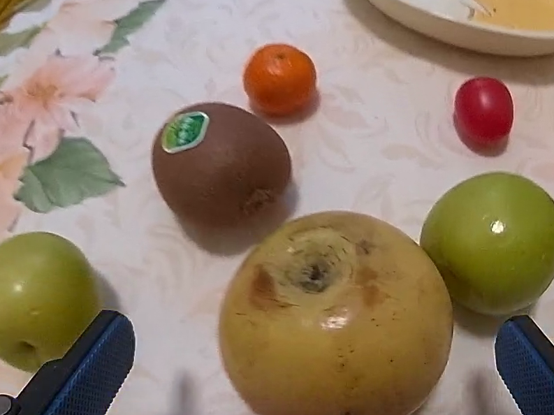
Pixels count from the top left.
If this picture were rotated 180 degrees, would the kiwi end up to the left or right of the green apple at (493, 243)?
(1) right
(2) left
1

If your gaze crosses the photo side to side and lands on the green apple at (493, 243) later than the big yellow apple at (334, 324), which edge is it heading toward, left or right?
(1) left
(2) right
2

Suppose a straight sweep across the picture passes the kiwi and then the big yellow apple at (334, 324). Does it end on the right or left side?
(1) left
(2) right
2

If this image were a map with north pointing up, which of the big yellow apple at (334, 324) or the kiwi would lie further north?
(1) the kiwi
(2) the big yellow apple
1

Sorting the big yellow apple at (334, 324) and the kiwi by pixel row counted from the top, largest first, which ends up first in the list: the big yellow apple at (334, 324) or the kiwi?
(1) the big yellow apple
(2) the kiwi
1

